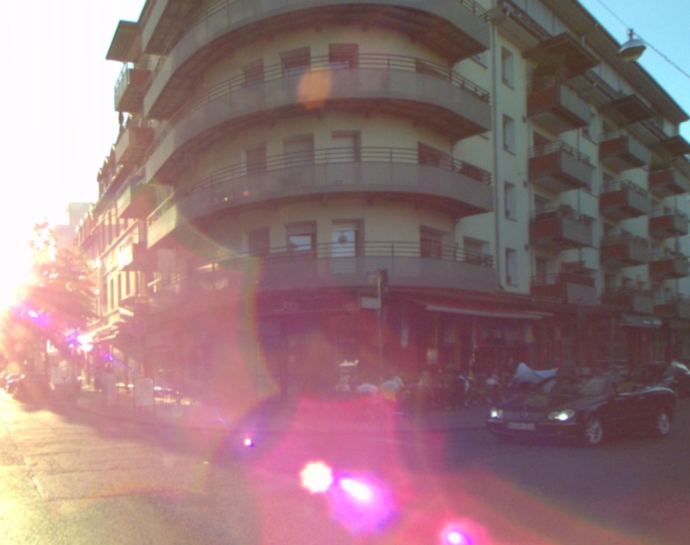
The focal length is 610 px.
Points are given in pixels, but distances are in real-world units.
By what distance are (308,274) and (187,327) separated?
27.7 feet

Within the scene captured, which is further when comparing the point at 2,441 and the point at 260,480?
the point at 2,441

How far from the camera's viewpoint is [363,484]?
8.60m

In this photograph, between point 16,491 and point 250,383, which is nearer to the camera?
point 16,491

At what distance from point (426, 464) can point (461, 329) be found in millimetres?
15032

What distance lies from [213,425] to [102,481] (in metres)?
8.96

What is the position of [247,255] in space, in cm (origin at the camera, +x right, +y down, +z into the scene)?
(-345, -64, 2129)

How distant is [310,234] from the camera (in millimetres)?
21010

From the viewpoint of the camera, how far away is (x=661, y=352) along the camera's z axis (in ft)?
165

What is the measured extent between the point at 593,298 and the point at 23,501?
2990 centimetres

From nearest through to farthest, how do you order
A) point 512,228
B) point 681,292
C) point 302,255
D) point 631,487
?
1. point 631,487
2. point 302,255
3. point 512,228
4. point 681,292

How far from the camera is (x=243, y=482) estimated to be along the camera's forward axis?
825cm

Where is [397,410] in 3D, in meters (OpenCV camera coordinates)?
(1.26, 3.83, 17.74)

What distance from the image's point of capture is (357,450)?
490 inches

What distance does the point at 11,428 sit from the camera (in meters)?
15.2

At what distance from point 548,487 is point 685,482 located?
230 cm

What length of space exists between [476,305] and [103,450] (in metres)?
16.9

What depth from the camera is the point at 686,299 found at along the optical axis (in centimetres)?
5723

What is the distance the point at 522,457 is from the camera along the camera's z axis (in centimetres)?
1199

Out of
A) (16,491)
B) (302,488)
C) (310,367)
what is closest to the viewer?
(16,491)

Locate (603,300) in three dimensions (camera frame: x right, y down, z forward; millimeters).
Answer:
(12854, 1898, 39237)

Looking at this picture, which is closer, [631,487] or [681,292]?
[631,487]

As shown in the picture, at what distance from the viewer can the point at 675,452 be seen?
13.4 m
